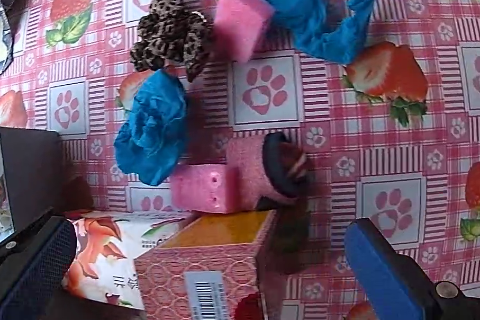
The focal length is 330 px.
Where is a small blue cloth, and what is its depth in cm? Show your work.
Pixel: (151, 138)
Edge pixels: (136, 173), (178, 80)
Span in the image = √((178 − 136)² + (173 − 80)²) = 102 px
Actual span ≈ 9.4 cm
Distance = focal length × actual span ÷ span in the image = 330 × 9.4 ÷ 102 = 30.4 cm
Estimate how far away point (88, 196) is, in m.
0.367
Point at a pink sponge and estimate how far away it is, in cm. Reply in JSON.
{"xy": [242, 16], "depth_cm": 26.1}
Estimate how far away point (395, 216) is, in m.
0.267
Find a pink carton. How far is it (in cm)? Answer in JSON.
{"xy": [213, 286], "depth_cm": 16.6}
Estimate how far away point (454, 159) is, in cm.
25.1
